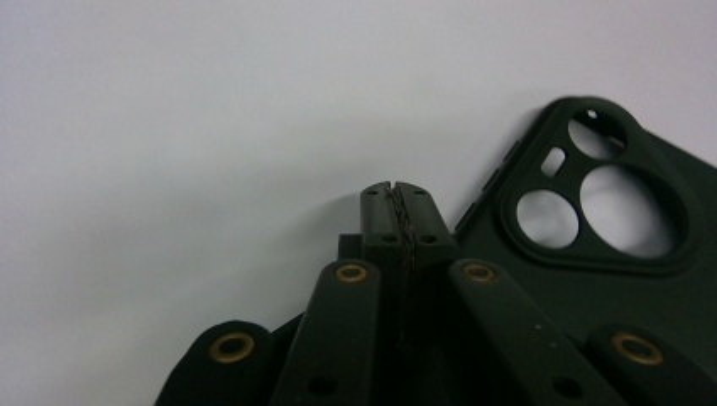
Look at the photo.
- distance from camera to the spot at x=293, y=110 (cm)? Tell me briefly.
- Roughly 12.7cm from the viewpoint.
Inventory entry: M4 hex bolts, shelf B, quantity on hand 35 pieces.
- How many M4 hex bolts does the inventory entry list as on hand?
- The entry lists 35 pieces on hand.
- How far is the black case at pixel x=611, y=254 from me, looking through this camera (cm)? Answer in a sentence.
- It's 10.0cm away.
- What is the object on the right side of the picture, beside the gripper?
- A dark phone case.
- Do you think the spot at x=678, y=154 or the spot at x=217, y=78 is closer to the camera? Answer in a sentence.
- That would be the spot at x=678, y=154.
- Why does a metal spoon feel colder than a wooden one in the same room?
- Metal conducts heat away from your hand faster than wood does.
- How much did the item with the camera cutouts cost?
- The photo can't tell me that.
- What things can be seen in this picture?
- A dark phone case and a black gripper are in view over a plain white surface.
